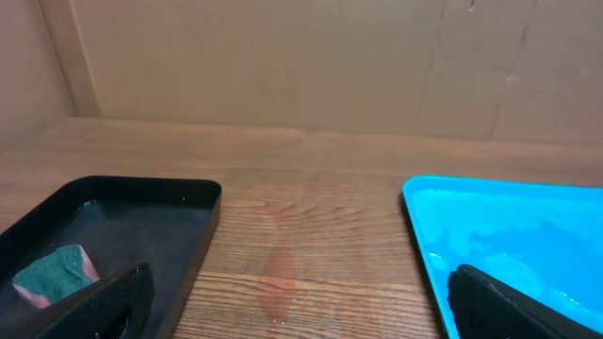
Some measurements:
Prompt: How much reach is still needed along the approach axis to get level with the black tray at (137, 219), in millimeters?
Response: 227 millimeters.

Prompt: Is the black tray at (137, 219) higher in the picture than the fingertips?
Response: Yes.

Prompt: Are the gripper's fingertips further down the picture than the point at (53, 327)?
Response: No.

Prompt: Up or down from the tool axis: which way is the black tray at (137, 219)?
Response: Down.

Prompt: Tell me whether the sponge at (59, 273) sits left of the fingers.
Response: Yes.

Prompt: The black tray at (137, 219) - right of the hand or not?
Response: No.

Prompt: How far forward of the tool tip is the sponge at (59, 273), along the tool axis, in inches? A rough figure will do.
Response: 5 inches.

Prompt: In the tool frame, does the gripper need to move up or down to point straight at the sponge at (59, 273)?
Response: Down.

